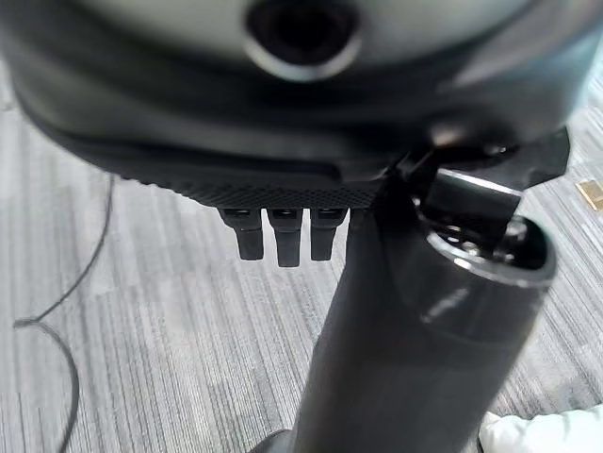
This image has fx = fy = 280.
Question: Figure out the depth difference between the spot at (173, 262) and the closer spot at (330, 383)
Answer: That's about 532 millimeters.

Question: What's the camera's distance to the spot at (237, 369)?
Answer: 553 millimeters.

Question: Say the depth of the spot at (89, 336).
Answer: 546 millimeters, roughly.

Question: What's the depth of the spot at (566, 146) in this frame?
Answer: 63 millimeters.

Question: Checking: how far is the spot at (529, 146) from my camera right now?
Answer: 62 millimeters, roughly.

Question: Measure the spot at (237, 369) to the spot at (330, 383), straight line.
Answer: They're about 530 millimeters apart.

